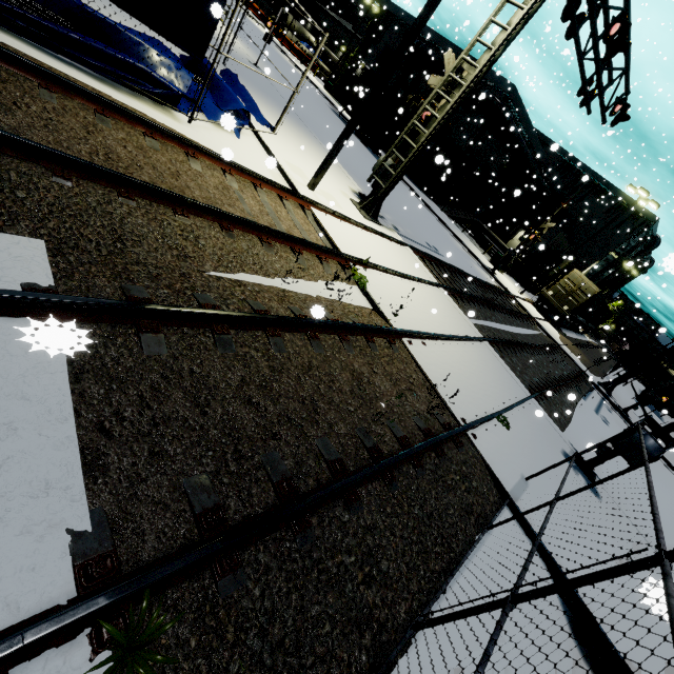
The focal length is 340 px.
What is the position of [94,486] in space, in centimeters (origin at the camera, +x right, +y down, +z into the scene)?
(-155, 95, 215)

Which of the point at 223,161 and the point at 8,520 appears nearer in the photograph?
the point at 8,520

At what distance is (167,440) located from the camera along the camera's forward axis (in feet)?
8.61

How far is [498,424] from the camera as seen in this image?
22.7 feet

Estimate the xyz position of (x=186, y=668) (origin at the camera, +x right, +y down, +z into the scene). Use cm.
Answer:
(-83, 184, 187)

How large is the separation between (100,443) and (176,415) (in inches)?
22.3

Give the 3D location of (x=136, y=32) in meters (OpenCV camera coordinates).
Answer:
(-5.53, -8.40, 9.28)

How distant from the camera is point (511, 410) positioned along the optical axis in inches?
315

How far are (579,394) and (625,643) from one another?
14241 mm

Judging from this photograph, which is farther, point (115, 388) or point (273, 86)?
point (273, 86)

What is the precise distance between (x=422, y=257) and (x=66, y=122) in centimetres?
1147

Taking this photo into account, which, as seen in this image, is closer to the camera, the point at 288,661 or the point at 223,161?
the point at 288,661

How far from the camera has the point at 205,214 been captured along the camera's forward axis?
5.02 m

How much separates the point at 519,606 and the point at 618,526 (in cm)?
536

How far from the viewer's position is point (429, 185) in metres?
33.7

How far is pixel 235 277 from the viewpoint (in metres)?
4.80

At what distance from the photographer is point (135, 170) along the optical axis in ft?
15.7

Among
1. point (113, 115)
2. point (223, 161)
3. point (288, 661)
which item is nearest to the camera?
point (288, 661)

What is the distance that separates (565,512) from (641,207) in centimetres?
5716

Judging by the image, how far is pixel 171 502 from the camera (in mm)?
2361

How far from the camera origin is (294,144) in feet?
39.3

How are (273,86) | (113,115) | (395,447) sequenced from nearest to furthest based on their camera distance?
1. (395,447)
2. (113,115)
3. (273,86)

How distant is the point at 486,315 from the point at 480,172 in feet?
96.3
